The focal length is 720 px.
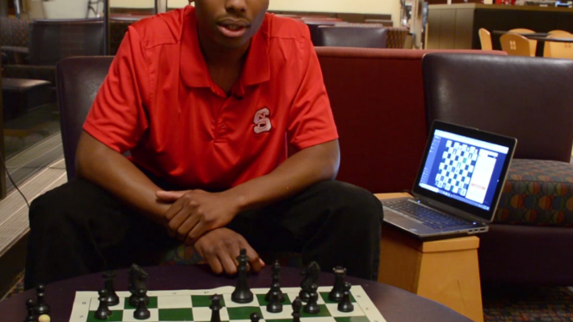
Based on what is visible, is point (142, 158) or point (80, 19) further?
point (80, 19)

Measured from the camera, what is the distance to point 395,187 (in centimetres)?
311

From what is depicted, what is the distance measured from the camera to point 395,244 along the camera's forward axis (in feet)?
7.35

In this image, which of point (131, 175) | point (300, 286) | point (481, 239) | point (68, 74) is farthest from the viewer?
point (481, 239)

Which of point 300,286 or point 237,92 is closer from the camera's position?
point 300,286

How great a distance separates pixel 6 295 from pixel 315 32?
13.5 ft

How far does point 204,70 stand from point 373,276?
66 centimetres

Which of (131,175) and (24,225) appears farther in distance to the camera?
(24,225)

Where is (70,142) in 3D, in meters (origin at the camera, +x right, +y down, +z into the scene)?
(-0.61, -0.05, 2.04)

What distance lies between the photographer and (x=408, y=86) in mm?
3013

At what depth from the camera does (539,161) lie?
2864 mm

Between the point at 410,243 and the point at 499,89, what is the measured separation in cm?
101

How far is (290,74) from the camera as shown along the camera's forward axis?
1.89 metres

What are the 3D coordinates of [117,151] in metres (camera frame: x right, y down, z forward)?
(-0.41, -0.02, 1.73)

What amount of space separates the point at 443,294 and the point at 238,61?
943mm

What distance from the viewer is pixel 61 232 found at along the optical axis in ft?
5.07

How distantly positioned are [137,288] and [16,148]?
267 cm

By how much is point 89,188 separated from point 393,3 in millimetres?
14309

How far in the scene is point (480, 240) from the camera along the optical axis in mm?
2593

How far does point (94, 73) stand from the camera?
208 cm

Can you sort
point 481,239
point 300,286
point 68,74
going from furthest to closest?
1. point 481,239
2. point 68,74
3. point 300,286

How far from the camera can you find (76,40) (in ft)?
16.3

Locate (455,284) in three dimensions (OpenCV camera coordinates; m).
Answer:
(0.51, 0.37, 2.19)
